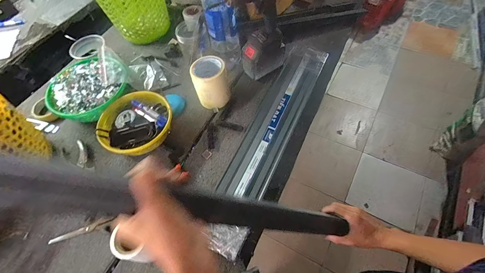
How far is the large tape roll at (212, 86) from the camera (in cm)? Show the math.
Opposite edges: (205, 55), (216, 111)
Real span: about 16.1 cm
Span in the image = sqrt((216 - 205)^2 + (111 - 55)^2) = 57 px
Focal length: about 250 px
Distance = focal length * real span / span in the image = 250 * 16.1 / 57 = 70.6 cm
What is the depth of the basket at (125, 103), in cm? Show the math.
Opposite edges: (96, 123), (172, 123)
Real span: about 20.6 cm
Span in the image = 172 - 96 = 76 px
Distance = focal length * real span / span in the image = 250 * 20.6 / 76 = 67.8 cm
